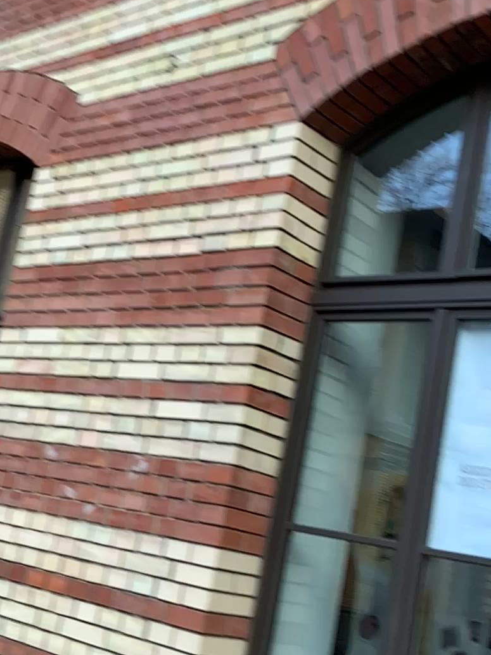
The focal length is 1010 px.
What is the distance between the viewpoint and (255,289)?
3.57 m

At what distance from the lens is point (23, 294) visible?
14.2 feet

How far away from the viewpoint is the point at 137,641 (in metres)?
3.41

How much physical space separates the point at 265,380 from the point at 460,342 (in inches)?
27.2

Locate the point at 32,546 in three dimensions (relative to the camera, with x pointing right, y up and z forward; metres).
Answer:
(-0.81, -0.84, 3.82)

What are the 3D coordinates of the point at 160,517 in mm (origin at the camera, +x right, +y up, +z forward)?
(-293, -659, 3476)

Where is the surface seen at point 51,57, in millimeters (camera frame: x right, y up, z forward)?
(-903, 1259, 4695)

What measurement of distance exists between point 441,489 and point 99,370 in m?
1.40

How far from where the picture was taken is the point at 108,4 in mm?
4553

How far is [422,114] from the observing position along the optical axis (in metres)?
3.86

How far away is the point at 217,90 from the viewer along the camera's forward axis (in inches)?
155

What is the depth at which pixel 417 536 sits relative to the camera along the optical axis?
3149mm

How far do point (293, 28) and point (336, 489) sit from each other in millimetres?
1869

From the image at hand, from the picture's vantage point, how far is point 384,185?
4.76 metres

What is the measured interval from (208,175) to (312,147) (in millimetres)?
405

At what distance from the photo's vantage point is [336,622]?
4.26m
